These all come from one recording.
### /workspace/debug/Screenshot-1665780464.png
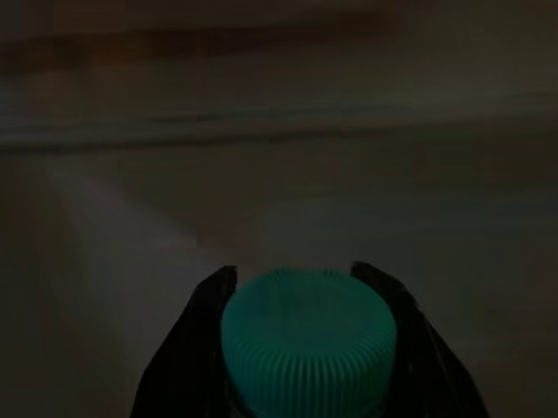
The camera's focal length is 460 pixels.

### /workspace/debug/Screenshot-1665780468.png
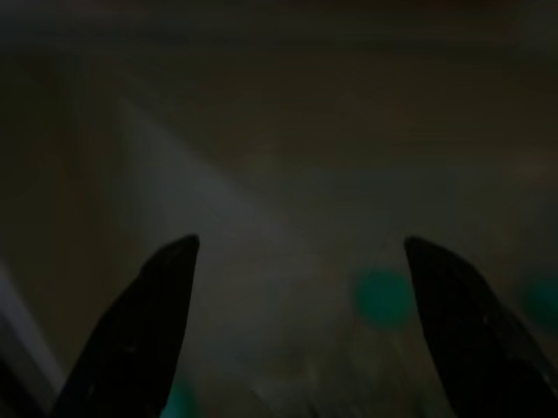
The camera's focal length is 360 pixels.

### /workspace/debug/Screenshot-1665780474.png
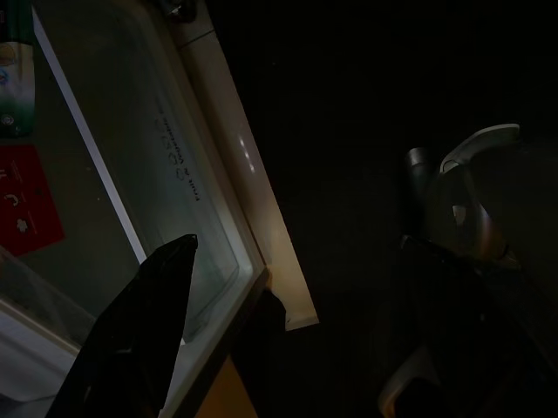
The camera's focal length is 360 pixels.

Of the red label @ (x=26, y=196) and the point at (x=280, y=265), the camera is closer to the red label @ (x=26, y=196).
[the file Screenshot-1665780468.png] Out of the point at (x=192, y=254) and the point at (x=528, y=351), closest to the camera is the point at (x=528, y=351).
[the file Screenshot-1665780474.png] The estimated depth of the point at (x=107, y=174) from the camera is 13.4 in.
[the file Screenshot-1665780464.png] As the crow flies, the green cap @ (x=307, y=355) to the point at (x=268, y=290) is 0.6 in.
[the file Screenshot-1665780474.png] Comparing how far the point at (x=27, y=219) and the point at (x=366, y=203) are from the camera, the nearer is the point at (x=27, y=219).
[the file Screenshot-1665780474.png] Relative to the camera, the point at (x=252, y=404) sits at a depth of 29.1 in.
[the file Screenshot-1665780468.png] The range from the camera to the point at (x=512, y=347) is 2.5 in.
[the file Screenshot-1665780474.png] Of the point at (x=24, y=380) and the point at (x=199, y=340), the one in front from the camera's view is the point at (x=24, y=380).
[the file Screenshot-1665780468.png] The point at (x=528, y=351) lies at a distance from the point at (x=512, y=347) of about 0.1 in.
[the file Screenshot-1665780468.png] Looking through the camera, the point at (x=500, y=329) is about 2.6 in away.
